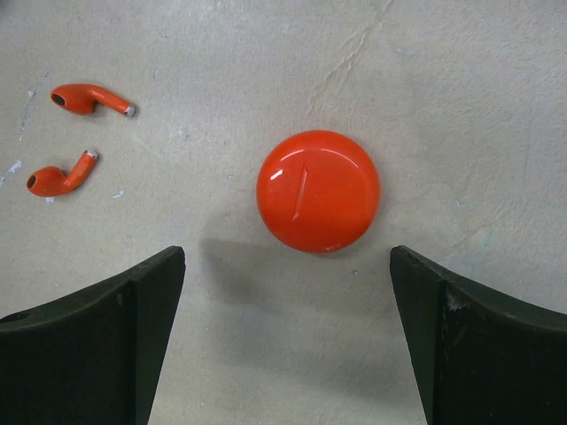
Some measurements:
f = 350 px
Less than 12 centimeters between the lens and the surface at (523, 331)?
Yes
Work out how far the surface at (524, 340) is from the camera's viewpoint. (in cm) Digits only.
6.5
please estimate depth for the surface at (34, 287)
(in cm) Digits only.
18.1
